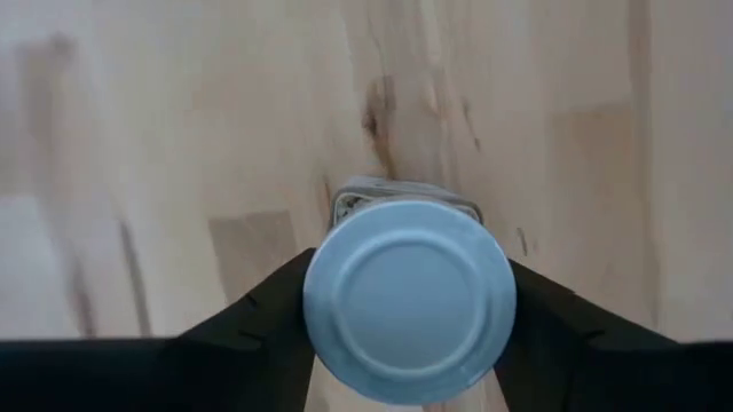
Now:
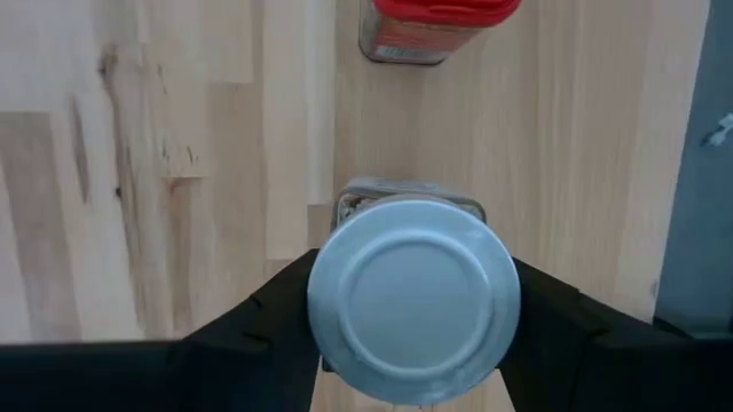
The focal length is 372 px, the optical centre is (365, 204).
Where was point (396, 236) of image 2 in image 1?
moved
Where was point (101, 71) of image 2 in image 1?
[368, 126]
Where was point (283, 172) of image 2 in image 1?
[690, 248]
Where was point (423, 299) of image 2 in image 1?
moved
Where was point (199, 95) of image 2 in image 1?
[537, 139]
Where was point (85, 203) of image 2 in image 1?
hidden
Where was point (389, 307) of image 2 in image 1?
moved
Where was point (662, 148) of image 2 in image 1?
out of view
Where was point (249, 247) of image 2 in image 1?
hidden
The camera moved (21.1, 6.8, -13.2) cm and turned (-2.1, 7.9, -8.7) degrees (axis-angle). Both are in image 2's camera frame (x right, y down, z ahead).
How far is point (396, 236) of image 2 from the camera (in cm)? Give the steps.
Match in image 1: it moved, so can't triangulate
Depth: about 7.7 cm
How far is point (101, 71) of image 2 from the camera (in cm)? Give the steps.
Match in image 1: (368, 126)
Lens distortion: small
Corrected for the turn = (368, 126) rotated by (2.1, -7.9, 8.7) degrees = (329, 109)
Disparity in x = 329 - 101 = 228 px
Pixels from centre = 329 - 365 = -36 px
Depth = (focal length * move right - pixels from centre * move ahead) / disparity = (372 * 21.1 - (-36) * (-13.2)) / 228 = (7849.2 - 475.2) / 228 = 7374 / 228 = 32.3 cm
